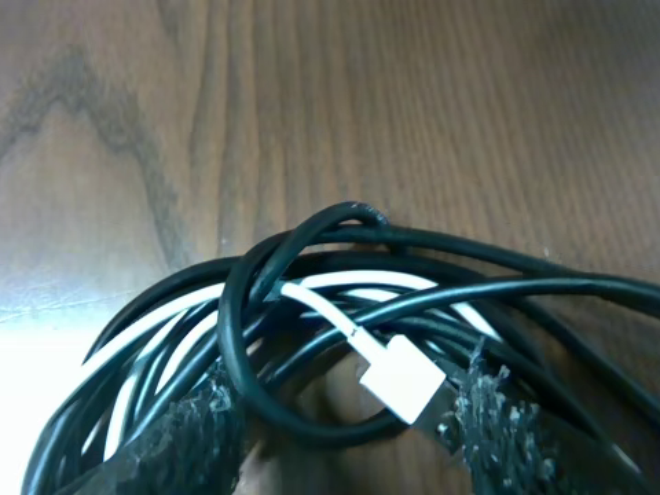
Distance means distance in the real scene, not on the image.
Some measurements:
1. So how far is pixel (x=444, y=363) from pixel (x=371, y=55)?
10 cm
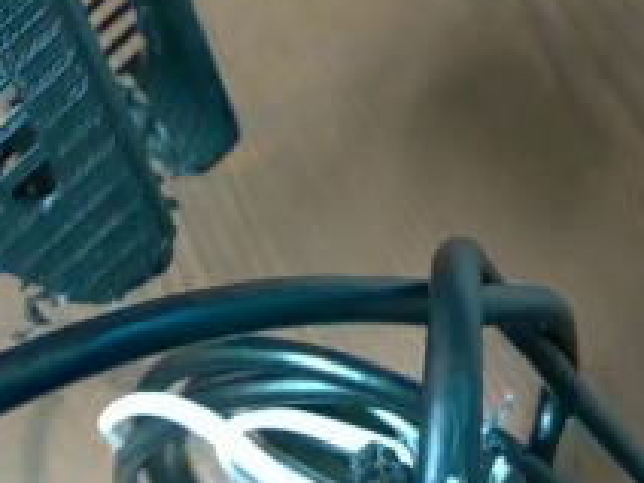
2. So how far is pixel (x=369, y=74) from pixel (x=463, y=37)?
4 cm
